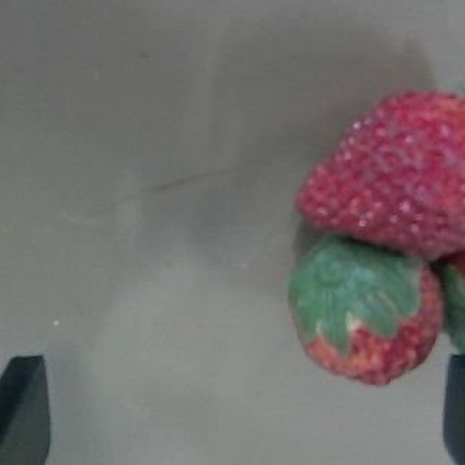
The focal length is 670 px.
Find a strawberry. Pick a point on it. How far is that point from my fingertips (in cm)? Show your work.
Where the fingertips would meet: pixel (243, 373), depth ≈ 15.9 cm
Strawberry: pixel (418, 180), depth ≈ 11.8 cm
Ahead = object depth - fingertip depth = 11.8 - 15.9 = -4.1 cm
Right of the fingertips ≈ 2.8 cm
Down from the fingertips ≈ -4.4 cm
Total distance = sqrt(ahead^2 + right^2 + down^2) = sqrt((-4.1)^2 + 2.8^2 + (-4.4)^2) = 6.6 cm
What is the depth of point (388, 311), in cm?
12.7
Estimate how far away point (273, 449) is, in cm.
19.6
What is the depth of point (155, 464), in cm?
19.3
